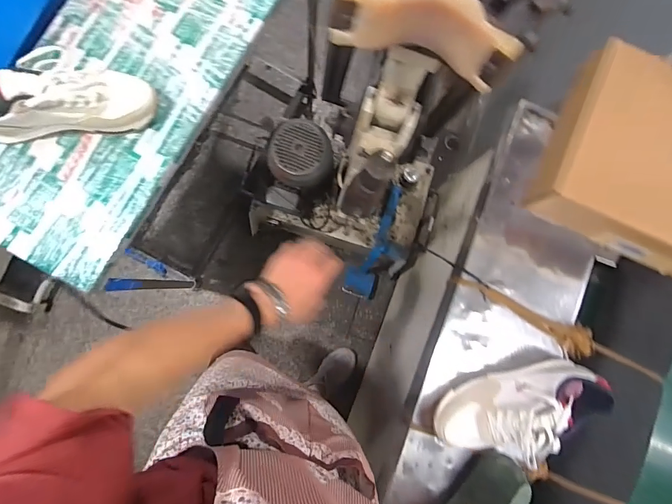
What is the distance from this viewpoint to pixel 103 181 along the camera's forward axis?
0.676m

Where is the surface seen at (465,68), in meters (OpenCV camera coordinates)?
(0.149, -0.212, 0.438)

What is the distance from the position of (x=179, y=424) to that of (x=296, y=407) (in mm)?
184

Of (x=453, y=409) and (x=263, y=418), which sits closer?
(x=263, y=418)

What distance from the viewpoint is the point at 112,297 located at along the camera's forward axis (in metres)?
1.315

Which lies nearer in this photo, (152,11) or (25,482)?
(25,482)

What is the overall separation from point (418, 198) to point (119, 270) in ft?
3.492

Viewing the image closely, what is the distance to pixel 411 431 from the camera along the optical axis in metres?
0.678

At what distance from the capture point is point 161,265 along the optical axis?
1273mm

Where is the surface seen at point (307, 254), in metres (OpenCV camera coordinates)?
(-0.042, 0.004, 0.571)

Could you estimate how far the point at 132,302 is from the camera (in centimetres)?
135.1

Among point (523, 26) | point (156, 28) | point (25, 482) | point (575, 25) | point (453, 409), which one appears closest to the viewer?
point (25, 482)

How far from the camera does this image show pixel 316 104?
1499 millimetres

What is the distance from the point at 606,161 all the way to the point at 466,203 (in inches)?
12.53

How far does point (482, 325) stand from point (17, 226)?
84.0 centimetres

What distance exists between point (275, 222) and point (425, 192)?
19.10 inches

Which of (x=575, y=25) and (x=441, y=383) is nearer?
(x=441, y=383)

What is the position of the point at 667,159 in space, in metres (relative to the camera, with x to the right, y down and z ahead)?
(0.539, -0.150, 0.618)

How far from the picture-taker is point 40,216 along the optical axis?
2.173ft

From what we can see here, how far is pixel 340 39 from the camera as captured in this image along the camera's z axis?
43.1 centimetres

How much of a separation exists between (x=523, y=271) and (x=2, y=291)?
4.957 feet

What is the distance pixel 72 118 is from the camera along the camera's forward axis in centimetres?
61.4

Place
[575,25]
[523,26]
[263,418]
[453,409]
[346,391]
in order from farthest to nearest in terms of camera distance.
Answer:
1. [346,391]
2. [575,25]
3. [453,409]
4. [263,418]
5. [523,26]
